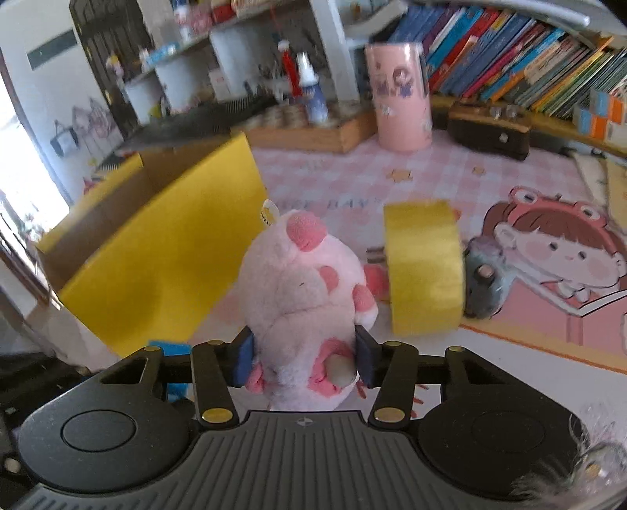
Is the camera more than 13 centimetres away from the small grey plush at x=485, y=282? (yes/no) Yes
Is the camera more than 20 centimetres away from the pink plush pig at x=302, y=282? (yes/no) No
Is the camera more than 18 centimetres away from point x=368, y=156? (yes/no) Yes
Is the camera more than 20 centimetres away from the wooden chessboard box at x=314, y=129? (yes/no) Yes
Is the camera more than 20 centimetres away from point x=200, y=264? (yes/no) Yes
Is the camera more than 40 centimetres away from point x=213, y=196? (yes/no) No
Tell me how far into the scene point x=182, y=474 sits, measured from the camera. Around 3.8 centimetres
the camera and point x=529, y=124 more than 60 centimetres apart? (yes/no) No
